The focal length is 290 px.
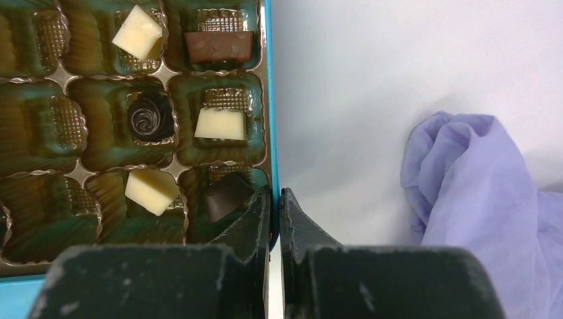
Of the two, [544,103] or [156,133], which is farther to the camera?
[544,103]

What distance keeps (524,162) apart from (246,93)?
0.177m

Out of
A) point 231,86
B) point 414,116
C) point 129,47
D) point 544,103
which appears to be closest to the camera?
point 129,47

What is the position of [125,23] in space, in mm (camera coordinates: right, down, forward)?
(-70, -61, 130)

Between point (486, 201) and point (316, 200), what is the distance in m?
0.106

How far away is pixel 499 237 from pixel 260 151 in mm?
138

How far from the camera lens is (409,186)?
22.6cm

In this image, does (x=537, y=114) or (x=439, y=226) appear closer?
(x=439, y=226)

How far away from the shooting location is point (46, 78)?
0.136m

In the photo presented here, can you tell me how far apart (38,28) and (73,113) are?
0.043 meters

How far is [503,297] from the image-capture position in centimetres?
15.6

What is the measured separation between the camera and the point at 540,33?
0.751ft

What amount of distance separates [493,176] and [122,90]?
0.209 metres

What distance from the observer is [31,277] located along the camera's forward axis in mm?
133

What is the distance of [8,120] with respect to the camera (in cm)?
13.8

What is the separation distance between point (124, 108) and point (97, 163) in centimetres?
3.2

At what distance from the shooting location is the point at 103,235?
14.6 cm

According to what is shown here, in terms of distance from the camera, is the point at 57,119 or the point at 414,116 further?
the point at 414,116

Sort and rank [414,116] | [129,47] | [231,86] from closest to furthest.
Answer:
[129,47] → [231,86] → [414,116]

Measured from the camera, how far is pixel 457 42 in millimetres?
217

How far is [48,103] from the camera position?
0.143 meters

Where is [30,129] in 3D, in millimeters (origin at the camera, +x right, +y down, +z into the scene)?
(-125, -15, 142)

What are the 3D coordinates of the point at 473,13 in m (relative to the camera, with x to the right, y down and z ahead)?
(0.141, -0.107, 0.215)
